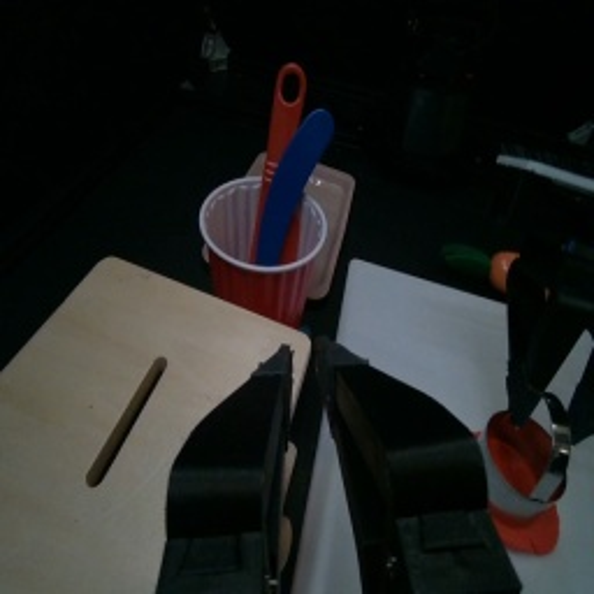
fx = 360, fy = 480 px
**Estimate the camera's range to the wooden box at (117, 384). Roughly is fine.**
187mm.

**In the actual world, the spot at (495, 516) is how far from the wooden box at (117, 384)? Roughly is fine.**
254mm.

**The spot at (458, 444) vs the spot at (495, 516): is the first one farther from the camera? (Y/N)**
N.

